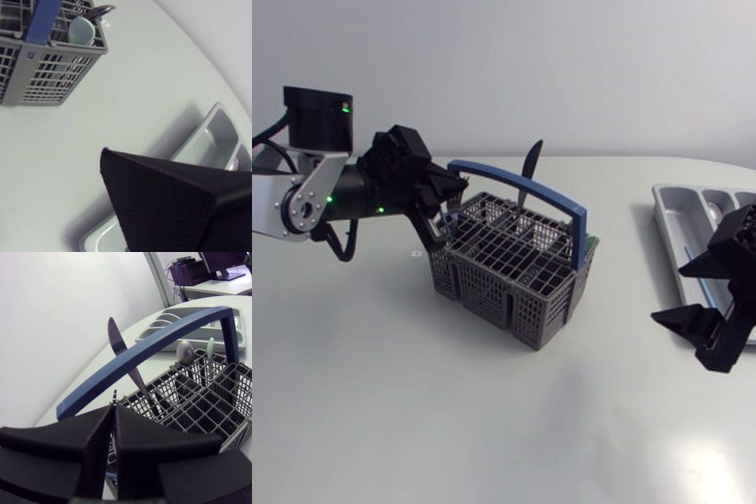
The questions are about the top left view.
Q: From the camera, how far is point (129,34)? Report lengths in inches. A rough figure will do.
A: 19 inches
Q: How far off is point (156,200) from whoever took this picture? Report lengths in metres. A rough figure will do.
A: 0.07 metres
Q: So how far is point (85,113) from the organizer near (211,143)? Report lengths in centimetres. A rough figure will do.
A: 28 centimetres
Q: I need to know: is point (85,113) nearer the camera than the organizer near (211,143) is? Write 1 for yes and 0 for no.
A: 1
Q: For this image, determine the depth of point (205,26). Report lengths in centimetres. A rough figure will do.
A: 62 centimetres
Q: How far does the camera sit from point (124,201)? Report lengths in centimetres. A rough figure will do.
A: 9 centimetres
